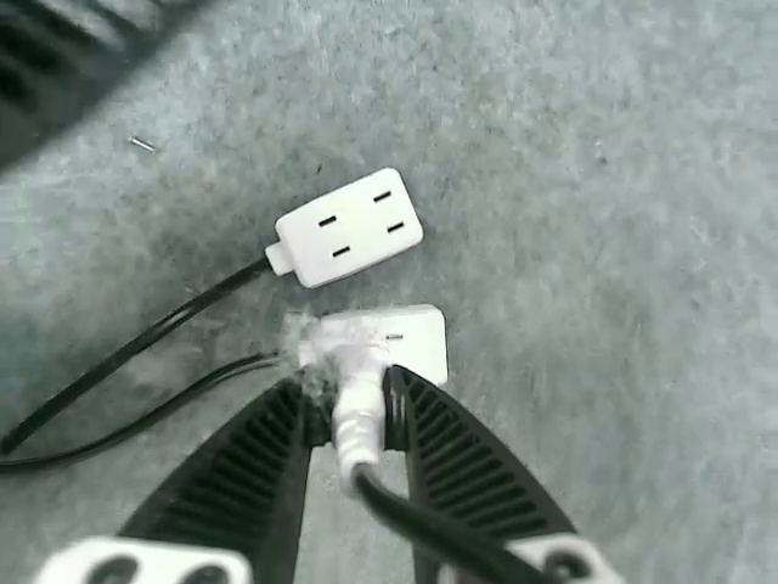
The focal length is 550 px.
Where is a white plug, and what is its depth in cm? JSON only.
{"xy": [362, 224], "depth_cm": 20.2}
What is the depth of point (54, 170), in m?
0.20
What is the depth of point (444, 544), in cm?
7.6
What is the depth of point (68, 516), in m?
0.22
